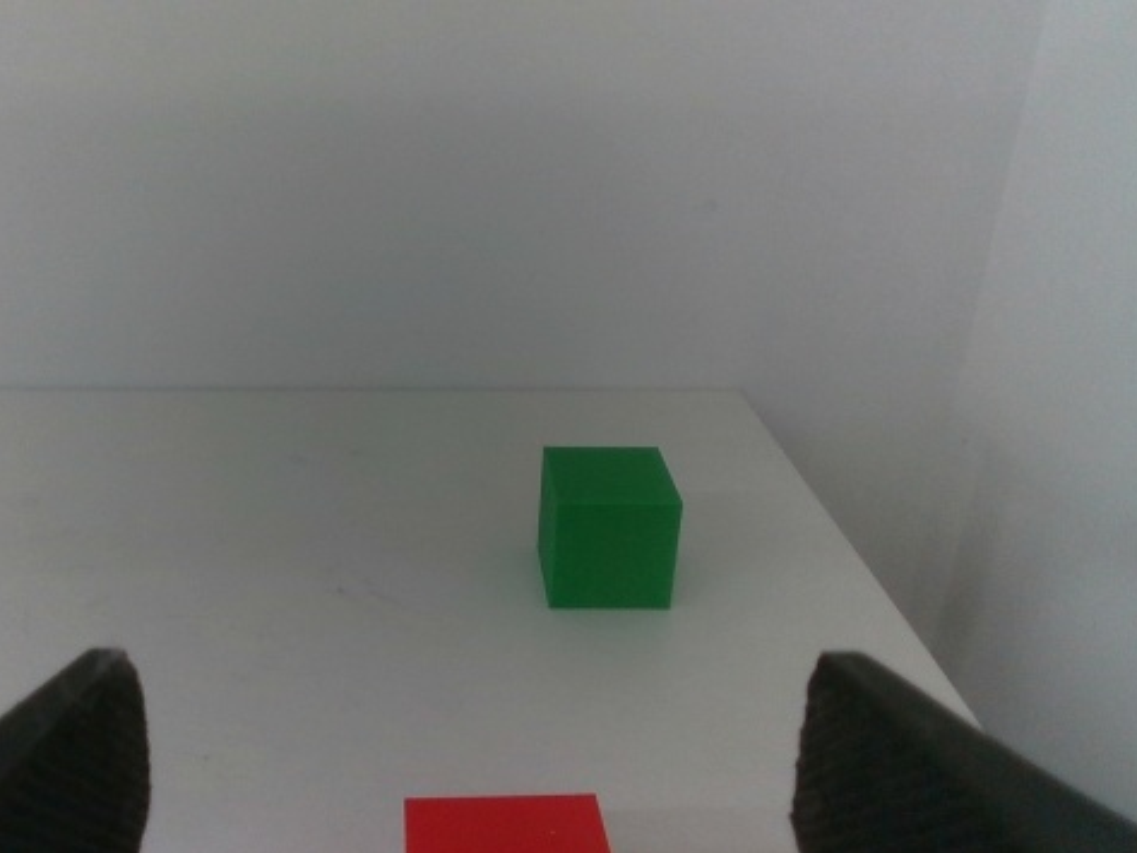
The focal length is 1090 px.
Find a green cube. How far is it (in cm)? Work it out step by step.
Position in the image: (606, 527)
Opposite edges: (610, 448), (610, 609)
Size in the image = 609 - 448 = 161 px
Actual size: about 6.8 cm
Distance from the camera = focal length * actual size / size in the image = 1090 * 6.8 / 161 = 46.0 cm
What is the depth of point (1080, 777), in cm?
55.7
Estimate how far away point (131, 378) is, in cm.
65.8
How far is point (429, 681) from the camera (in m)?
0.406
